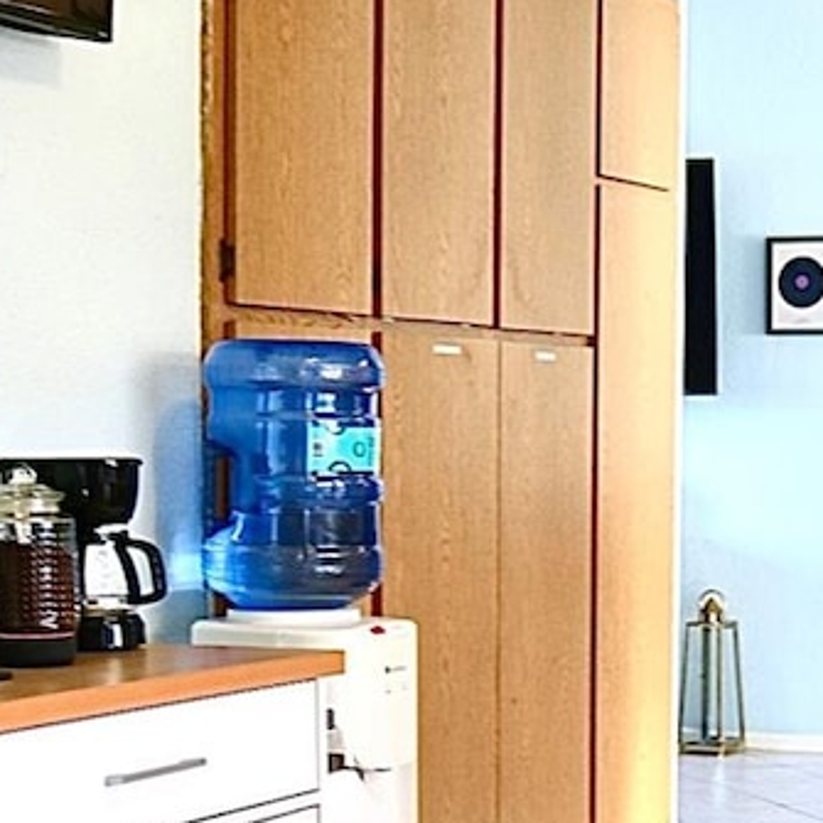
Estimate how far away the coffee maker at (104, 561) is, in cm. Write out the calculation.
Edge pixels: (66, 456), (113, 653)
Real span ≈ 28.4 cm
Span in pixels = sqrt((113 - 66)^2 + (653 - 456)^2) = 203 px
Focal length ≈ 2430 px
Depth = focal length * real span / span in pixels = 2430 * 28.4 / 203 = 340.0 cm
